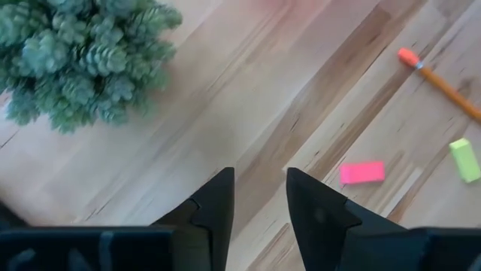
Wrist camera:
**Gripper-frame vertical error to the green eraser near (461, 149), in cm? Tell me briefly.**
Go 5.8 cm down.

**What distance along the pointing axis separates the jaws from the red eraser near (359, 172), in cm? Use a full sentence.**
The gripper's remaining advance to be level with the red eraser near (359, 172) is 15.7 cm.

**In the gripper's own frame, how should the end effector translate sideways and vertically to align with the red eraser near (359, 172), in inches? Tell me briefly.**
Move 5.0 in right and 3.2 in down.

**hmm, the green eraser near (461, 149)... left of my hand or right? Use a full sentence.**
In the photo, the green eraser near (461, 149) is found to the right of the gripper.

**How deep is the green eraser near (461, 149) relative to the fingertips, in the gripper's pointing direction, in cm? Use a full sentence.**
Ignoring sideways offset, the green eraser near (461, 149) is ahead of the fingertips along the gripper's axis by 17.4 cm.

